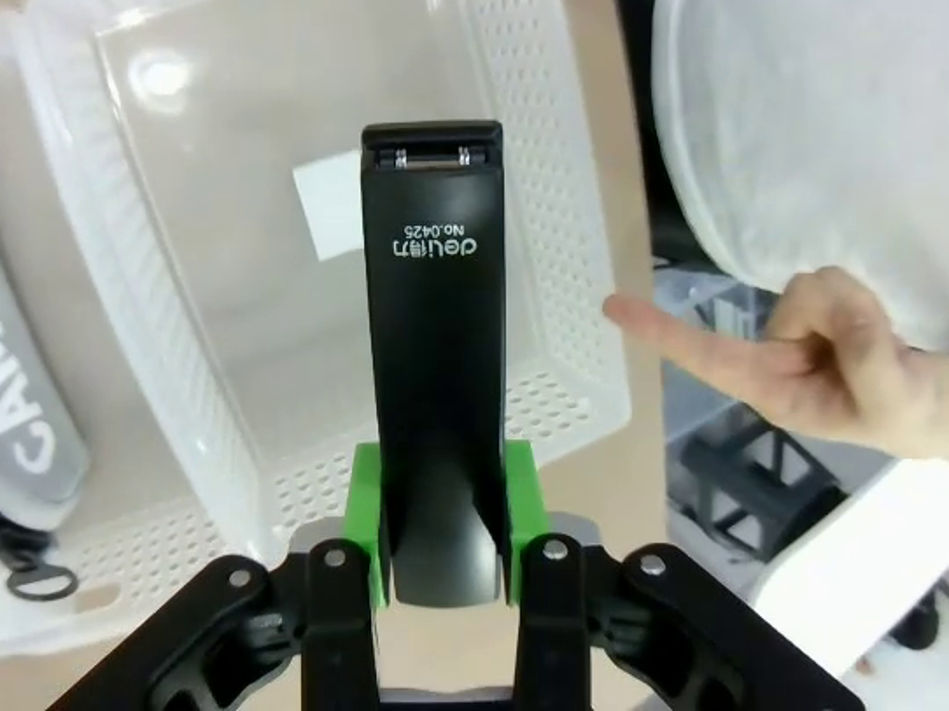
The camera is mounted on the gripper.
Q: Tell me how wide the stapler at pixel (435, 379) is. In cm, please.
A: 2.8 cm.
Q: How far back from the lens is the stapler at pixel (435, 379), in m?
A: 0.134 m.
